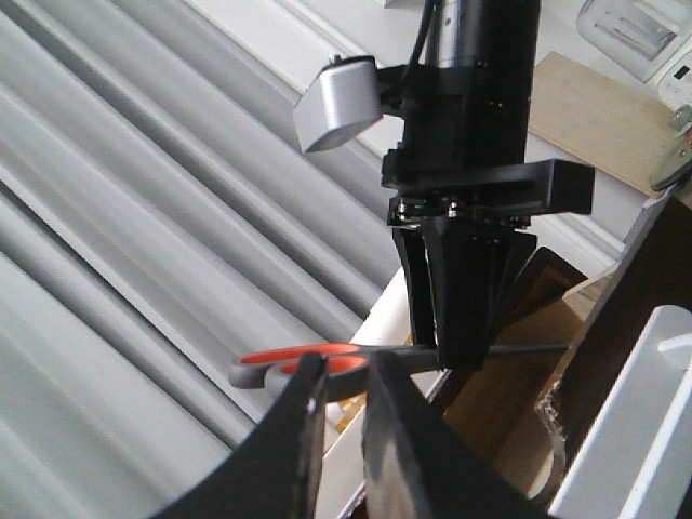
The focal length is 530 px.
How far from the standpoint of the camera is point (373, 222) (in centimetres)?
102.9

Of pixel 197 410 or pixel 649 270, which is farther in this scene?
pixel 197 410

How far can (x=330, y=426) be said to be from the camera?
31.7 centimetres

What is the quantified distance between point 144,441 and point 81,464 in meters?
0.082

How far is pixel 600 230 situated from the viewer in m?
1.113

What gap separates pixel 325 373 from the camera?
104mm

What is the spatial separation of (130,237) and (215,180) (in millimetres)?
188

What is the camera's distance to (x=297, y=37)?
1.213 m

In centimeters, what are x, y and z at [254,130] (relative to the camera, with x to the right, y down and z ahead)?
(-18.1, -21.2, 105.1)

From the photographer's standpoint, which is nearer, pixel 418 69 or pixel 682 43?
pixel 418 69

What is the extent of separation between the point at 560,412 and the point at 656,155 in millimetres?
1154

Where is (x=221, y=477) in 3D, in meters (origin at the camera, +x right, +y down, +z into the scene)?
(-0.016, 0.030, 0.067)

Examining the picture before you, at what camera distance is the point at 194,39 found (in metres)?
1.155

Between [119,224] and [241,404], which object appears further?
[119,224]

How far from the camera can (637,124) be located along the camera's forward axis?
121.6cm

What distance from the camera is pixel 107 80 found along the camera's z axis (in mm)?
1045

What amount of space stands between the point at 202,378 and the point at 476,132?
69.2 centimetres
